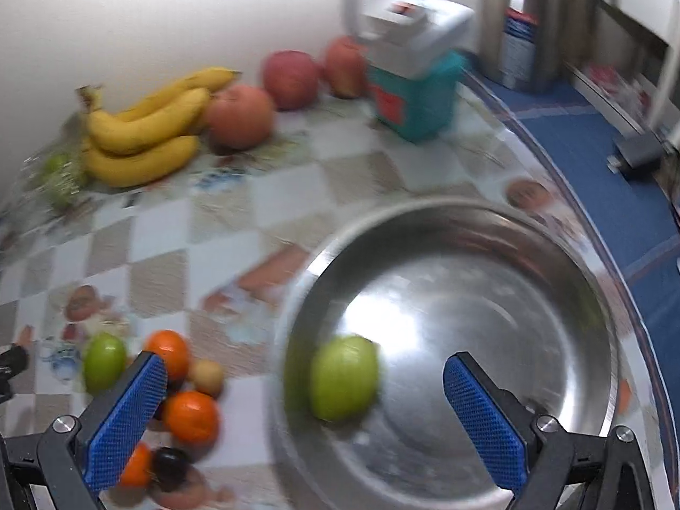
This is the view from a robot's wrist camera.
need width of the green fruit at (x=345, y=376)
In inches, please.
approximately 1.6 in

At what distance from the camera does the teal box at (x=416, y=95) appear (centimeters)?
approximately 24.9 cm

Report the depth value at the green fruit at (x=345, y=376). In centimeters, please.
approximately 17.1 cm

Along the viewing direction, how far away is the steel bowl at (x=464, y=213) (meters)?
approximately 0.213 m

